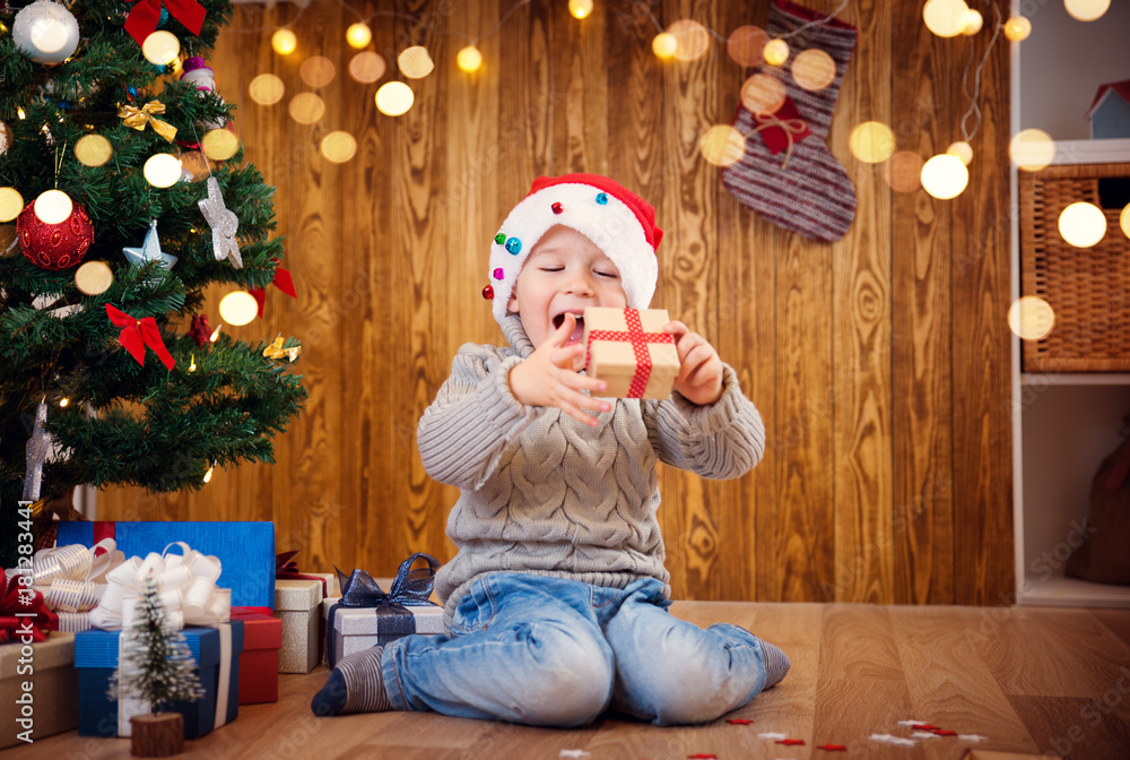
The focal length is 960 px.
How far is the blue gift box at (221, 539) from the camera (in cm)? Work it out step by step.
Edges: (56, 545), (275, 545)
Physical span ~ 32.8 cm
Span in the image = 275 - 56 = 219 px
Distance = focal length * physical span / span in the image = 960 * 32.8 / 219 = 143.8 cm
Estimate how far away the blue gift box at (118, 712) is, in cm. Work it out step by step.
Edges: (78, 679), (238, 679)
Physical span ~ 18.3 cm
Span in the image = 238 - 78 = 160 px
Distance = focal length * physical span / span in the image = 960 * 18.3 / 160 = 109.8 cm
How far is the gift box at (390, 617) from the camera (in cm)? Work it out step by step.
Edges: (327, 612), (440, 612)
Physical span ~ 17.0 cm
Span in the image = 440 - 327 = 113 px
Distance = focal length * physical span / span in the image = 960 * 17.0 / 113 = 144.4 cm
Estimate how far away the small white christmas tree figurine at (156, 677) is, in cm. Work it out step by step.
Edges: (152, 575), (137, 756)
Physical span ~ 19.4 cm
Span in the image = sqrt((152 - 137)**2 + (756 - 575)**2) = 182 px
Distance = focal length * physical span / span in the image = 960 * 19.4 / 182 = 102.3 cm
